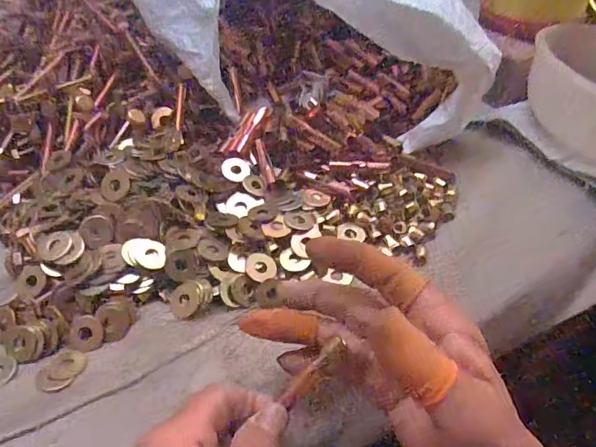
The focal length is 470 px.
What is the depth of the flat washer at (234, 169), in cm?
35.3
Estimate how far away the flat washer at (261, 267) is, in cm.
31.2
